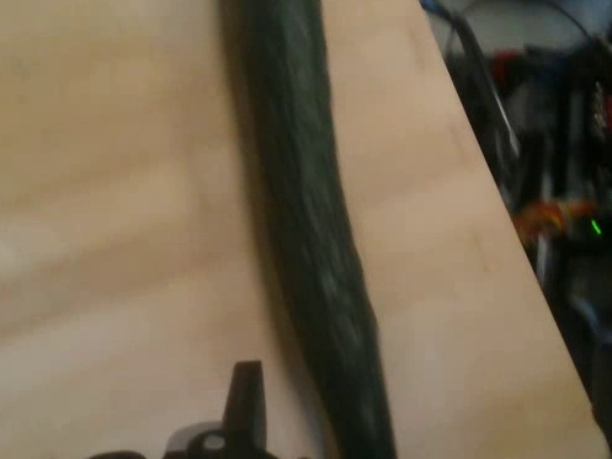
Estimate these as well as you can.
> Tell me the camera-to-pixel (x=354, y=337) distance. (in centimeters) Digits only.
30.3
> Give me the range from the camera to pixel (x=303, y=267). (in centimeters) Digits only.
30.9
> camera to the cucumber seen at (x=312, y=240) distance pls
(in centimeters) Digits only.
30.9
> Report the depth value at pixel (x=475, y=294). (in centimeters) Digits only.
34.0
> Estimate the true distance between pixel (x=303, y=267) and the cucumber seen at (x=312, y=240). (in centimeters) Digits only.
1.2
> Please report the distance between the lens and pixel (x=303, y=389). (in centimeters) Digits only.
31.7
